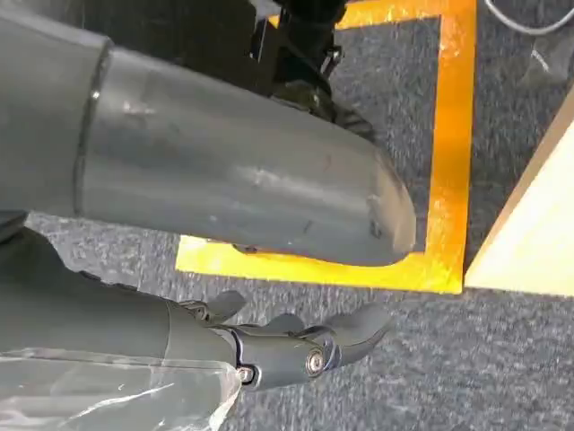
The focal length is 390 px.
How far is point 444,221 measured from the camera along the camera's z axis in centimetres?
68.3

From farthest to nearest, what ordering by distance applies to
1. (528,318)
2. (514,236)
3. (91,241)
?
(91,241)
(528,318)
(514,236)

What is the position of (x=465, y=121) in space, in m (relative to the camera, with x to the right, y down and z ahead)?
(0.334, -0.176, 0.725)

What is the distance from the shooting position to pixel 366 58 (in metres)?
0.834

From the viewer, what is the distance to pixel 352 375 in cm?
65.6

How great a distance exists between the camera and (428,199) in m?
0.704

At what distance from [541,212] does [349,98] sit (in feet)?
1.968

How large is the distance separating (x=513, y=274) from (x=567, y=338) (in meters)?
0.188

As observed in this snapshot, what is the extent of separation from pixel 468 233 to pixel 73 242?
868 mm

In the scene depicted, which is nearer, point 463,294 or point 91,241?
point 463,294

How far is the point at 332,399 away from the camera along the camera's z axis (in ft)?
2.149

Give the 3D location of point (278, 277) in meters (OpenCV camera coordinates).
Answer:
(-0.016, 0.118, 0.748)

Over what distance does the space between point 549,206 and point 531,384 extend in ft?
1.479

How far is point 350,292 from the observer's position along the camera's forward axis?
70.0 cm

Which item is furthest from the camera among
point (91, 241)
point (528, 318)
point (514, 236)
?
point (91, 241)

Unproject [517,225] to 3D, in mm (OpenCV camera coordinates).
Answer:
(184, 8, 308)

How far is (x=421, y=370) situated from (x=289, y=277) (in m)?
0.279

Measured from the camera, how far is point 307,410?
0.661 m

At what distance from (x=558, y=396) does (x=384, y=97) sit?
0.592 meters

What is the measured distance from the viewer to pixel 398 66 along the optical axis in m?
0.804

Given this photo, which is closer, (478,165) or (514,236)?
(514,236)

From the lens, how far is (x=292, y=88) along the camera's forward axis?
292 mm

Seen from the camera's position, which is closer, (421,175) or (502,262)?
(502,262)
